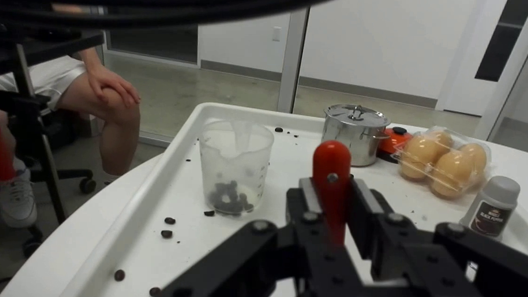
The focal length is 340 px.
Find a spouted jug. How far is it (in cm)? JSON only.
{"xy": [236, 169], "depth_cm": 34.4}
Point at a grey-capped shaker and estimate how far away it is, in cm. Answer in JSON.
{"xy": [494, 207], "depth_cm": 37.3}
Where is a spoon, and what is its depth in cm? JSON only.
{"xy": [332, 159], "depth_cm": 16.3}
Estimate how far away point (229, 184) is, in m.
0.354
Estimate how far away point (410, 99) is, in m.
2.953
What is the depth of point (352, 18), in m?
2.749
